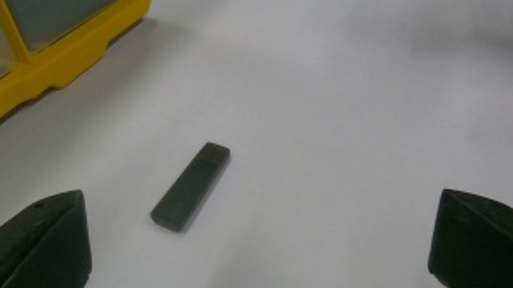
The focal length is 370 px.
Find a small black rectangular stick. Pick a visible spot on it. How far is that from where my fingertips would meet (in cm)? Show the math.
Where the fingertips would meet: at (253, 205), depth ~ 11.4 cm
Small black rectangular stick: at (172, 212), depth ~ 19.2 cm
Ahead = object depth - fingertip depth = 19.2 - 11.4 = 7.8 cm
Right of the fingertips ~ -3.5 cm
Down from the fingertips ~ 0.9 cm
Total distance = sqrt(ahead**2 + right**2 + down**2) = sqrt(7.8**2 + (-3.5)**2 + 0.9**2) = 8.6 cm
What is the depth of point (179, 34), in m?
0.324
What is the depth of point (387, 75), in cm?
28.2
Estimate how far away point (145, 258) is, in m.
0.182
